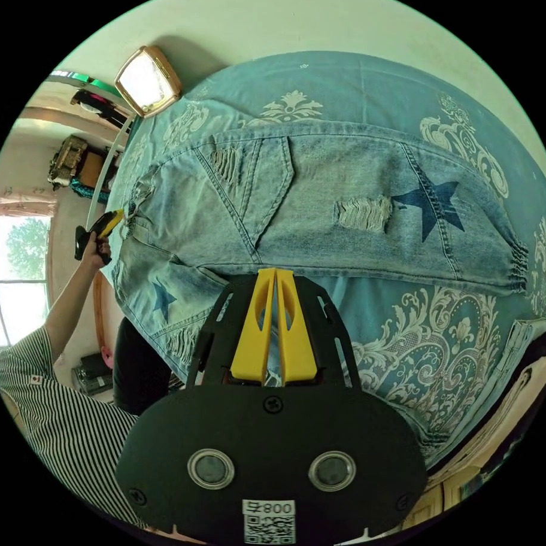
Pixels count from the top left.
Can you tell me which is farther away, the surface at (x=148, y=338) or the surface at (x=196, y=250)? The surface at (x=148, y=338).
Which has the larger distance to the camera, the surface at (x=320, y=141) or the surface at (x=258, y=343)? The surface at (x=320, y=141).
which is deeper the surface at (x=158, y=268) or the surface at (x=343, y=303) The surface at (x=158, y=268).
Give the depth of the surface at (x=336, y=191) relative to the camera. 0.22 m.
